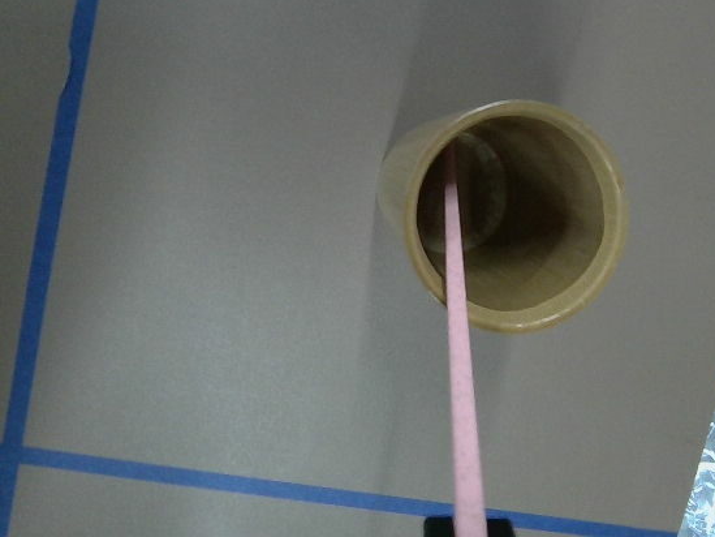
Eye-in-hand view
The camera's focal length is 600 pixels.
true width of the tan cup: 0.082 meters
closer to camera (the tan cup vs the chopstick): the chopstick
